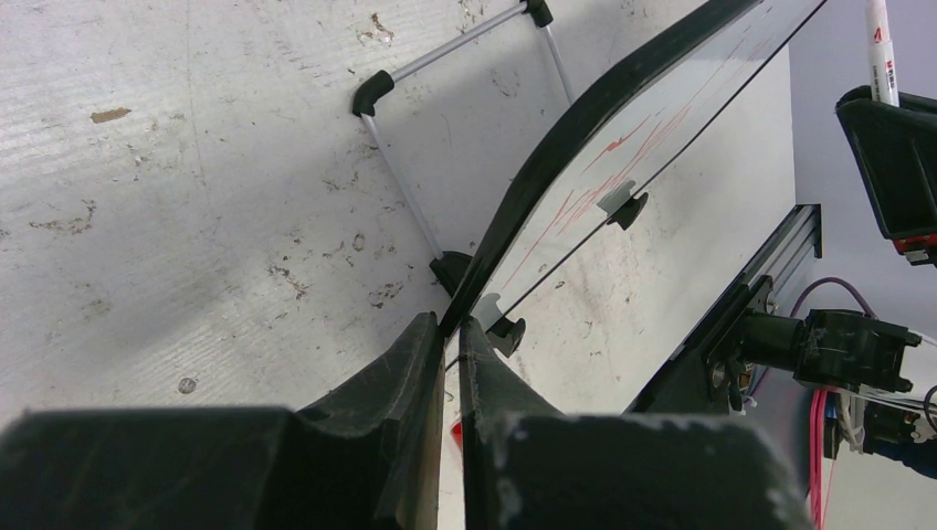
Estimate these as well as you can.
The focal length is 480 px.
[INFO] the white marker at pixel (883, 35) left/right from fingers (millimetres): 216 to the right
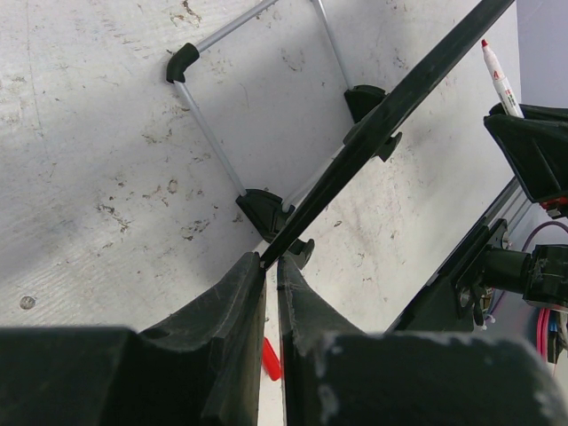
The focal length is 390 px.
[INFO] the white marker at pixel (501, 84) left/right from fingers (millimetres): 173 to the right
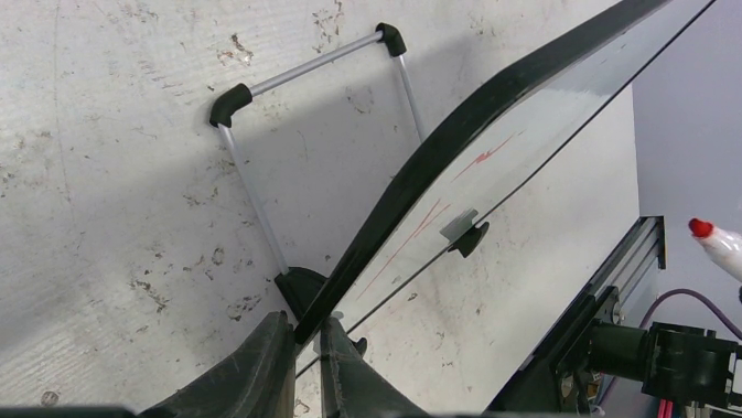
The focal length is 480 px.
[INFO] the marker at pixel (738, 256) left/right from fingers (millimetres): 103 to the right
